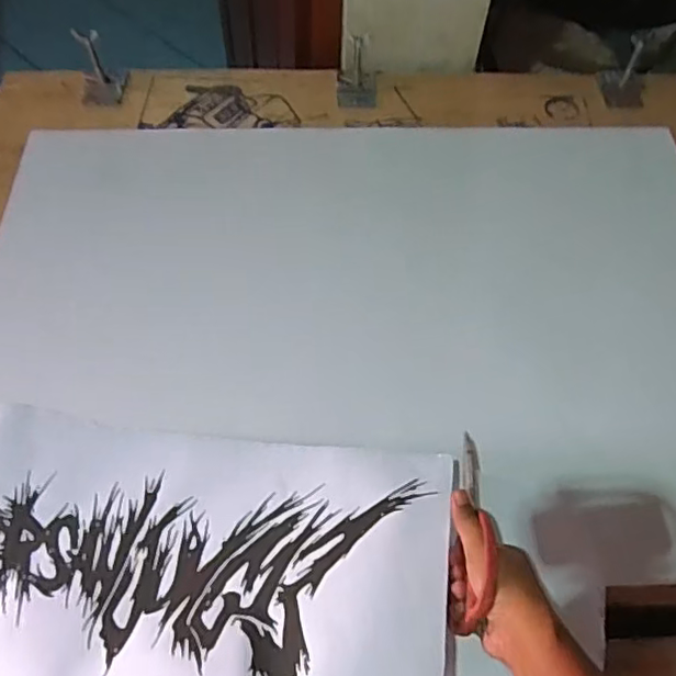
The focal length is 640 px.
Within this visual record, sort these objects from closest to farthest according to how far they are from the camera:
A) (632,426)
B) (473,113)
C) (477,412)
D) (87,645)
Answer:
(87,645), (632,426), (477,412), (473,113)

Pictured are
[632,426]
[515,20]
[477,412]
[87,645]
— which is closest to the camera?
[87,645]

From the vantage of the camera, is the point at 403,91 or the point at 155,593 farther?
the point at 403,91

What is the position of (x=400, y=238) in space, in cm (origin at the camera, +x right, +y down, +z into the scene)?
(8.8, -14.1, 90.7)

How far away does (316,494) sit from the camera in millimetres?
611

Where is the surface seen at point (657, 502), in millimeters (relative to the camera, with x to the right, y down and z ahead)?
(328, 168, 655)

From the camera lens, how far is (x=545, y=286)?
85.3cm

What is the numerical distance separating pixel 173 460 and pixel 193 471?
2.6 cm

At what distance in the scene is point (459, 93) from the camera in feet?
3.166

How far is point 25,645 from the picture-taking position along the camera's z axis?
55.6 cm

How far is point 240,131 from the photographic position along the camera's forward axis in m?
0.920

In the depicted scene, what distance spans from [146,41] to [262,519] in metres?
2.083

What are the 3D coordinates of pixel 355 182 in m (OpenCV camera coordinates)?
(0.024, -0.222, 0.912)

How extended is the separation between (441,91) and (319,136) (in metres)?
0.206

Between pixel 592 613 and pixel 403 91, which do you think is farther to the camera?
pixel 403 91

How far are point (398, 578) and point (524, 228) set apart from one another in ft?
1.783

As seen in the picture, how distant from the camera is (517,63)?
145.9 centimetres

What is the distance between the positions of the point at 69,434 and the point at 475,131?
27.00 inches

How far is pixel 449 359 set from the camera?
34.64 inches

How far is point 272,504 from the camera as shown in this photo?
616 millimetres

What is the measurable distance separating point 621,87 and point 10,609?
1.037 meters

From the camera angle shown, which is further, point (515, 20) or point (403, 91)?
point (515, 20)

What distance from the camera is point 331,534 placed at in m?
0.575
